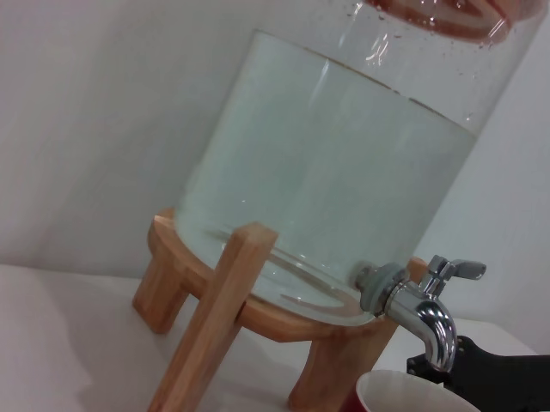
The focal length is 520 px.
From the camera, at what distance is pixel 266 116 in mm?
275

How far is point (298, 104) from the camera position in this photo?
267mm

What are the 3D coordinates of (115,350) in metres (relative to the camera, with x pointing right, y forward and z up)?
(-0.103, 0.354, -0.096)

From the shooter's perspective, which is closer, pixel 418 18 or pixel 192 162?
pixel 418 18

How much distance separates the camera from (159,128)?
0.409 m

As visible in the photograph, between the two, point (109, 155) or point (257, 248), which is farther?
point (109, 155)

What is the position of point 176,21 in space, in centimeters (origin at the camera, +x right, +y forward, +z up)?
(-6.6, 37.8, 13.5)

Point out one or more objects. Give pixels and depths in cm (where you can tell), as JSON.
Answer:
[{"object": "cup", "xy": [391, 394]}, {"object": "faucet", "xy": [423, 310], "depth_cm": 27.3}]

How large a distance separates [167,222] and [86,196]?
0.404ft

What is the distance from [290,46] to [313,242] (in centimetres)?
10.3

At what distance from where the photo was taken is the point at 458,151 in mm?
276

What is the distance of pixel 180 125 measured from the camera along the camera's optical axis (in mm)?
417

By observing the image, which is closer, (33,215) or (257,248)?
(257,248)

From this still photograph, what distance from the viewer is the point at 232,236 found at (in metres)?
0.238

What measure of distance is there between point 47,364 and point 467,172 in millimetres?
512

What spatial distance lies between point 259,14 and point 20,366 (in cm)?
29.5

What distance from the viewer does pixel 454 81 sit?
0.263 m

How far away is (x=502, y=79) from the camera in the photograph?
286 mm
